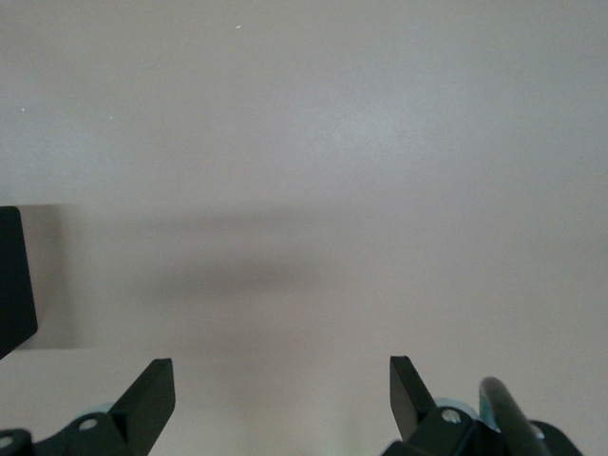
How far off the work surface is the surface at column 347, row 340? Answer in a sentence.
Relative to the work surface, the height of the surface at column 347, row 340 is 0.0 cm.
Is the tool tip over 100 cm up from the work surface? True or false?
False.
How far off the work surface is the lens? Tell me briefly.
The camera is 59.0 cm above the work surface.
